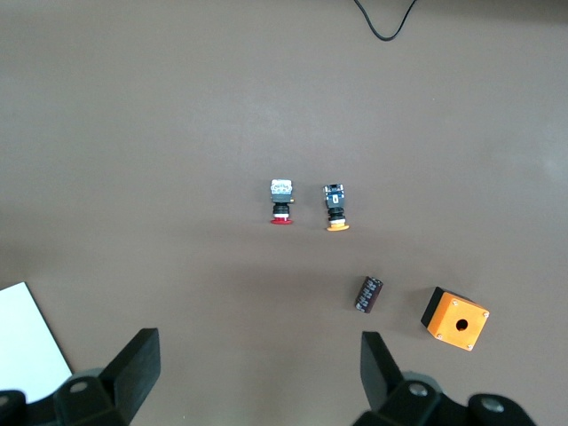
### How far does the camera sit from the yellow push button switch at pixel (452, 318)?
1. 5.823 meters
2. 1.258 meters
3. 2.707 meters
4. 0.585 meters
4

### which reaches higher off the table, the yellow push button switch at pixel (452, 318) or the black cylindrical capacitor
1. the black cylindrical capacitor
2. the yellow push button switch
2

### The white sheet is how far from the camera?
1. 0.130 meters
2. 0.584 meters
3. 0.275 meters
2

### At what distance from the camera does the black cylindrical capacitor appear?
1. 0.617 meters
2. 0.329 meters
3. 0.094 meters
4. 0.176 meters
1

